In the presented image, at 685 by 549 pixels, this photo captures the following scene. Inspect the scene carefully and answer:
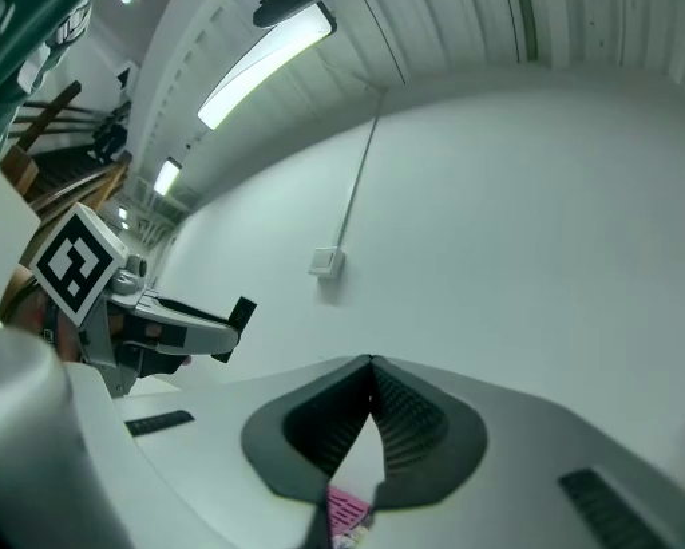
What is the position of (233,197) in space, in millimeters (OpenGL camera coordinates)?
(-950, 639, -1578)

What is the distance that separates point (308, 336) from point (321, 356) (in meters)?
0.075

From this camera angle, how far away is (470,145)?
0.485 m

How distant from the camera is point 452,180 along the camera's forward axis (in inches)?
18.89

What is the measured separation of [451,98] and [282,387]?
127.9 cm

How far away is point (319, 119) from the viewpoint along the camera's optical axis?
1.288 m

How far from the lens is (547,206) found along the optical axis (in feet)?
1.002

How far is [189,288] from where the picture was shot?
1.377 meters

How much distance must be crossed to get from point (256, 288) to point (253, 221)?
18.98 inches

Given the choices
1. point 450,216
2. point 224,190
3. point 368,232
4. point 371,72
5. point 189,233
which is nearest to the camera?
point 450,216

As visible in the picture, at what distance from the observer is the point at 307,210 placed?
816 millimetres

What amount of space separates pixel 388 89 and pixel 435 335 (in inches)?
55.90

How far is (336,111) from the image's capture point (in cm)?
118.6

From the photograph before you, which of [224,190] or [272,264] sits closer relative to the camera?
[272,264]

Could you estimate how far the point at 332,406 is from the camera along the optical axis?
0.263 feet

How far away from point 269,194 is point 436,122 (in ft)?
3.155

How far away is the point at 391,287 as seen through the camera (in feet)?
1.559

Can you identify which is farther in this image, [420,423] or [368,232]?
[368,232]

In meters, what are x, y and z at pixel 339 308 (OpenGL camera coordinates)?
(-0.010, -0.092, -0.538)

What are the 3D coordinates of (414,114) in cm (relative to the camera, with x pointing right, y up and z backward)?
(30.2, 71.8, -70.4)

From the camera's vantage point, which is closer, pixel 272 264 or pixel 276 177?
pixel 272 264

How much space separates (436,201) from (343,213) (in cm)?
31.6

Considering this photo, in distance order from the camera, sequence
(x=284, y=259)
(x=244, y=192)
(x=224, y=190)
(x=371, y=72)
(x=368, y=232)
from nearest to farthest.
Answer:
(x=368, y=232), (x=284, y=259), (x=371, y=72), (x=244, y=192), (x=224, y=190)
